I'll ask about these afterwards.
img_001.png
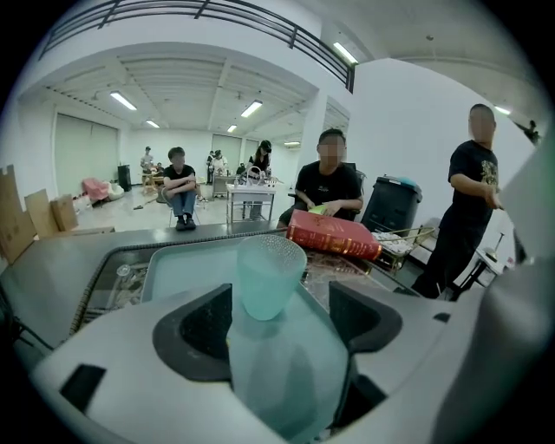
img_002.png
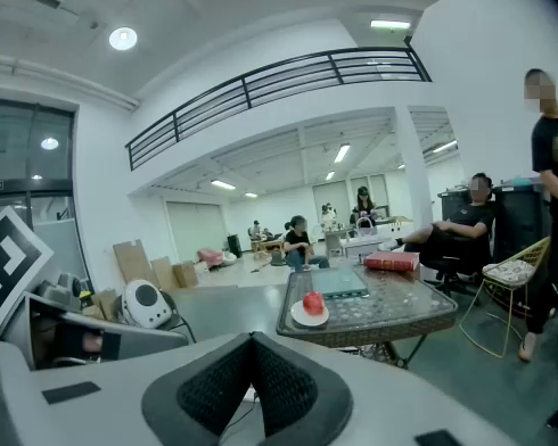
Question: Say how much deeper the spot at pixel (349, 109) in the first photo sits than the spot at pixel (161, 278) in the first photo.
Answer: 1.811 metres.

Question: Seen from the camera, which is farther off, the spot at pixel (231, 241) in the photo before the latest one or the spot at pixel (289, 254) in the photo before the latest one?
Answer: The spot at pixel (231, 241) in the photo before the latest one.

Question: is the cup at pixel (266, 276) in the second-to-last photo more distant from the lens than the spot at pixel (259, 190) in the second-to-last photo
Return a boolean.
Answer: False

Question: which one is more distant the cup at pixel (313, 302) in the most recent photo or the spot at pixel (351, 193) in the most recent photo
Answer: The spot at pixel (351, 193) in the most recent photo.

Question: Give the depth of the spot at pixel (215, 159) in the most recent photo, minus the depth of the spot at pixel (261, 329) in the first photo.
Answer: 3.343 metres.

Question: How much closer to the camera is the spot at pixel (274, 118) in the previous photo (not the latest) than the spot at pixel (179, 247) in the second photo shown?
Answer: 1.056 metres.

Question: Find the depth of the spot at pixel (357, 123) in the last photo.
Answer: 3.201 metres.

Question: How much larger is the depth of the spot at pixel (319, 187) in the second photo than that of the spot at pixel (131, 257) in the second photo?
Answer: 4.147 metres.

